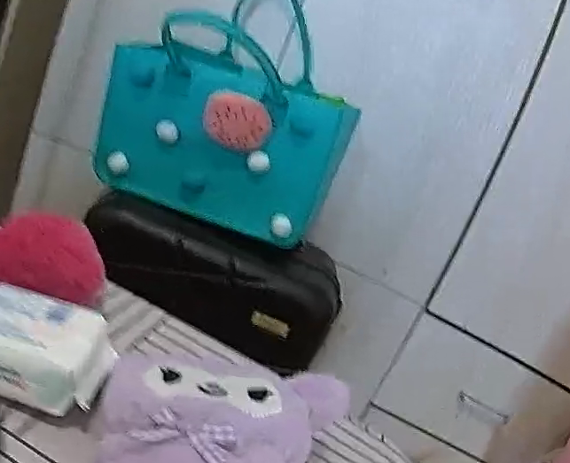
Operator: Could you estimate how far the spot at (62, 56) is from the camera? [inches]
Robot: It's about 39.6 inches away.
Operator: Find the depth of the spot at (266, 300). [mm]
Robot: 820 millimeters.
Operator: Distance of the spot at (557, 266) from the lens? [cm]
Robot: The spot at (557, 266) sits about 97.4 centimeters away.
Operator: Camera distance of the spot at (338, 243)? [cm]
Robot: About 102.3 centimeters from the camera.
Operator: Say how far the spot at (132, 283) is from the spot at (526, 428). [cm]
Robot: Approximately 69.5 centimeters.
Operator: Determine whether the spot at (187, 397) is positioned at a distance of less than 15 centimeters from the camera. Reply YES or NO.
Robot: NO
